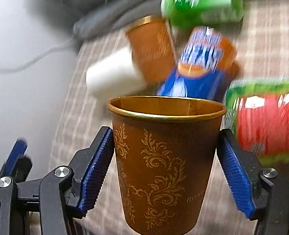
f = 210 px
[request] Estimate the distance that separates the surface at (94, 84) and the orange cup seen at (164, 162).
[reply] 26 cm
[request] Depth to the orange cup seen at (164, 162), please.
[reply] 10 cm
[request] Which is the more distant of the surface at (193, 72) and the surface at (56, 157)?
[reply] the surface at (56, 157)
